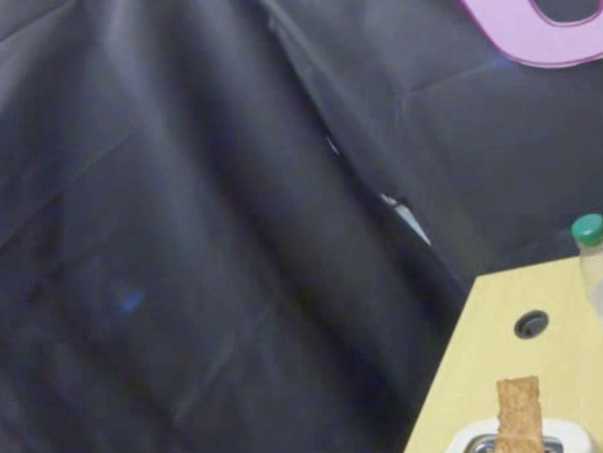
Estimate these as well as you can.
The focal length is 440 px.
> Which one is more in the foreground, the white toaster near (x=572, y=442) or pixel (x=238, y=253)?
The white toaster near (x=572, y=442).
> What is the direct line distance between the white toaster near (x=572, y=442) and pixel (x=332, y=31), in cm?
78.1 centimetres.
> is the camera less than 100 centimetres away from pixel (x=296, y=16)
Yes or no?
Yes.
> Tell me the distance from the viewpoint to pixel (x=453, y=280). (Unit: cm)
85.3 centimetres.
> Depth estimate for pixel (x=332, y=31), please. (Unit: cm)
73.6 centimetres.
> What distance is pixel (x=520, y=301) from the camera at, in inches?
24.4 inches.
